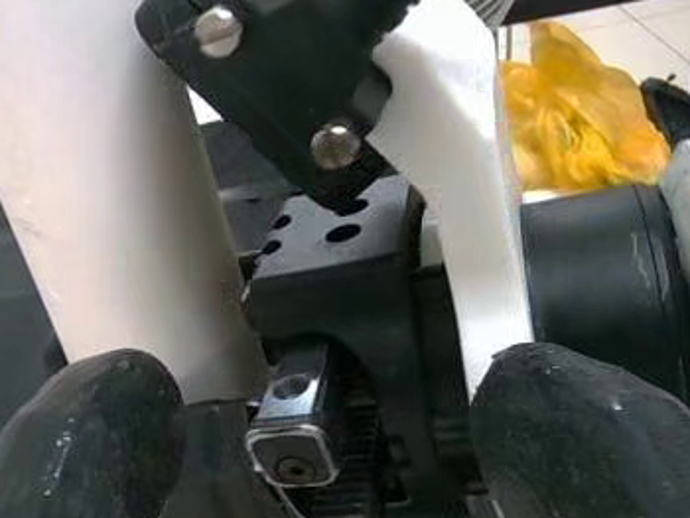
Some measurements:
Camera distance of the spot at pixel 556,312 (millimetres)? ~125 millimeters
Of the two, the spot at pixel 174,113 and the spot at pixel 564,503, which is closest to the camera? the spot at pixel 564,503
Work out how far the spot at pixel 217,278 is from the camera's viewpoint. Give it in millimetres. ~143 millimeters
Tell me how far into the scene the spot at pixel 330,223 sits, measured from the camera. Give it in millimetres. ~134 millimeters
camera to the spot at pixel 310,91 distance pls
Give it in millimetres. ~101 millimeters
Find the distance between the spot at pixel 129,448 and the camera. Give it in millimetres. ~77 millimeters
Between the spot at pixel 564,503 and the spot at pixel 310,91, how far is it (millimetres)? ~56 millimeters
